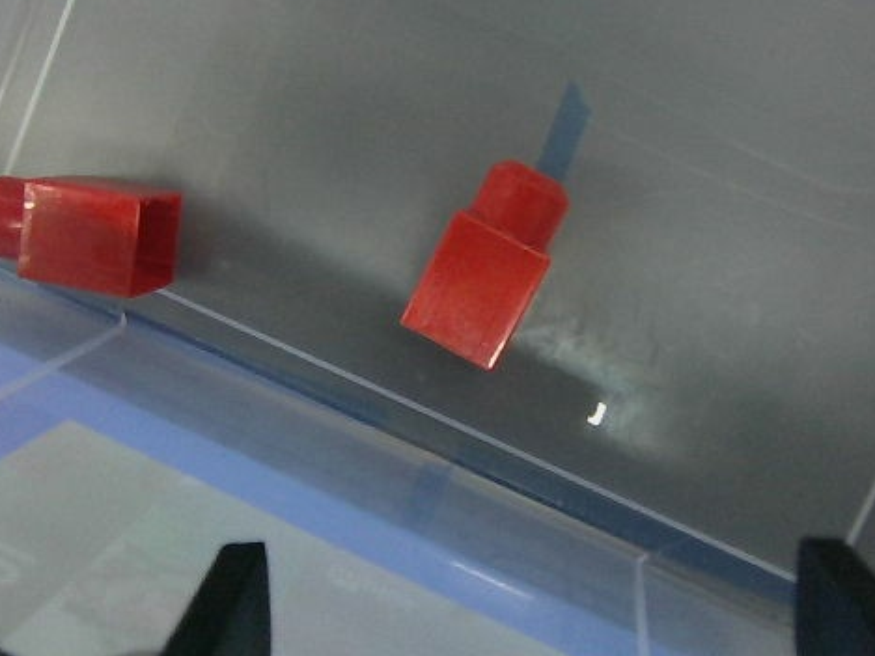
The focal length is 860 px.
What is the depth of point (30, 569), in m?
0.197
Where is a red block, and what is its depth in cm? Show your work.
Position in the image: (88, 233)
Endpoints: (65, 286), (83, 178)
Span in the image = √((83 - 65)² + (286 - 178)²) = 109 px
Physical span ≈ 3.3 cm
Depth = focal length · physical span / span in the image = 860 · 3.3 / 109 = 26.0 cm
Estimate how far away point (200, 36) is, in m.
0.286
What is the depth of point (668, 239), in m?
0.279
